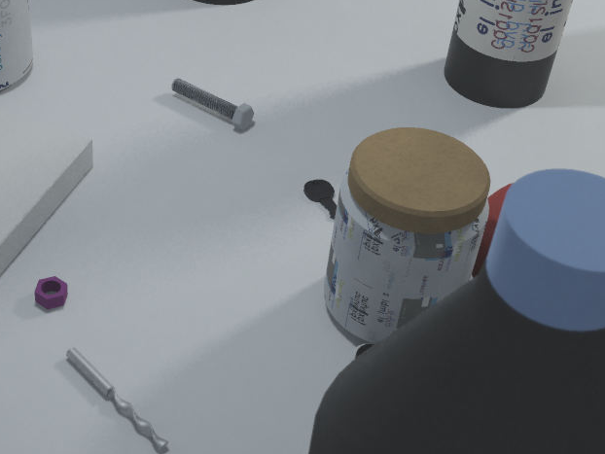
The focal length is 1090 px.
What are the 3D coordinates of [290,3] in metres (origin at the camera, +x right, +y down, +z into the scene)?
(-0.010, -0.178, 0.871)

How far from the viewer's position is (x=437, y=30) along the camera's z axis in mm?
862

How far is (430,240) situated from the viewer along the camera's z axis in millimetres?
548

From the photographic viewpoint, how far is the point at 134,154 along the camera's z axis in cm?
70.8

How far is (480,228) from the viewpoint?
1.846ft

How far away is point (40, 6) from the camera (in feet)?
2.72

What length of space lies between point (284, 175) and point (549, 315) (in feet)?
1.65

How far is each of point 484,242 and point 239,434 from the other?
17.0cm

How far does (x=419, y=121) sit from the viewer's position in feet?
2.52

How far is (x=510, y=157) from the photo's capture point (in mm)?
748

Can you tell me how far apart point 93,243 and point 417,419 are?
436 millimetres

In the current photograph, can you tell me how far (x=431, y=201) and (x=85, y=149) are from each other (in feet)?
0.79

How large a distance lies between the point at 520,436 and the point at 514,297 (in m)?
0.03

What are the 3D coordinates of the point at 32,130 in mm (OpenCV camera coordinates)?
(-169, -60, 681)

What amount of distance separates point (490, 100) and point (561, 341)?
591 millimetres

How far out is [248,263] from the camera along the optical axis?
2.109ft

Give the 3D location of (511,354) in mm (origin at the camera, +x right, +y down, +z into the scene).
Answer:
(42, 25, 219)

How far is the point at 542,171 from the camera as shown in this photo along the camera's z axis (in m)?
0.22
